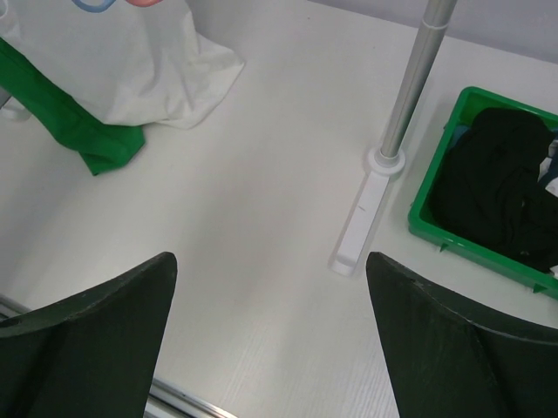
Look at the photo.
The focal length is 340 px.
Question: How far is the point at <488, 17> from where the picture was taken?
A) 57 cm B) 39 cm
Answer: A

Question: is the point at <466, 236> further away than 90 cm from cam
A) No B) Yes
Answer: A

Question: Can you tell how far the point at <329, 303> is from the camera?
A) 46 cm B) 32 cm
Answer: A

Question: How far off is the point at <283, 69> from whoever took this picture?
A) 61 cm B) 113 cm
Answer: A

